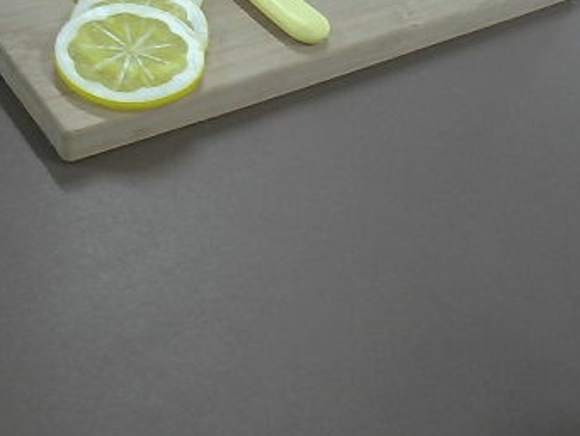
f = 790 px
**Question:** Which of the spot at pixel x=392, y=189 and the spot at pixel x=422, y=22 is at the greater distance from the camera?
**Answer:** The spot at pixel x=422, y=22 sits farther back.

**Question:** From the spot at pixel x=262, y=34, how far is the spot at pixel x=308, y=91?
**Answer:** Close to 3.2 cm.

**Question:** distance camera the spot at pixel x=478, y=183
**Answer:** 34.4 cm, roughly.

